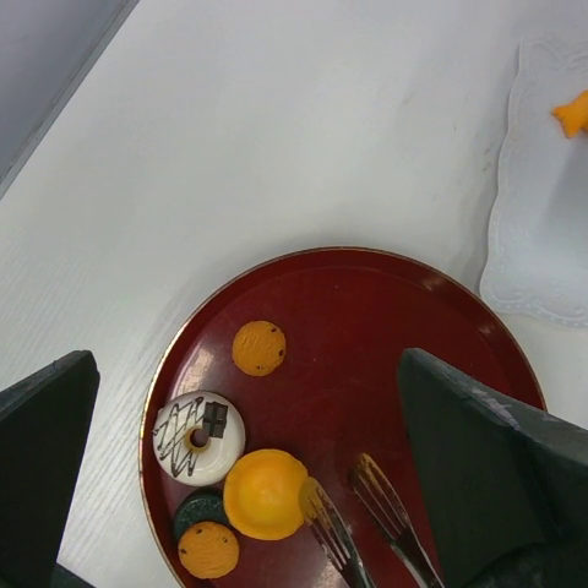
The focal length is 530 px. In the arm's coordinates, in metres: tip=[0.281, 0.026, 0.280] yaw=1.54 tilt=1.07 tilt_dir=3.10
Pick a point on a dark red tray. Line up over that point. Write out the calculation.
Dark red tray: at (358, 303)
Going straight down, the gripper lands at: (246, 382)
Offset right in the image ≈ 0.088 m
Offset up in the image ≈ 0.062 m
Image right, in the arm's axes = (cos(yaw), sin(yaw)) = (cos(1.54), sin(1.54)) = (0.031, 1.000)
Image up, in the arm's axes = (-sin(yaw), cos(yaw)) = (-1.000, 0.031)
Move = offset right × image right + offset up × image up = 0.088 × (0.031, 1.000) + 0.062 × (-1.000, 0.031) = (-0.059, 0.090) m
Target = tip + move = (0.281, 0.026) + (-0.059, 0.090) = (0.222, 0.116) m
Length of the move = √((-0.059)² + 0.090²) = 0.108 m
Lined up to begin with (within 0.02 m)? 0.108 ≥ 0.02, so no
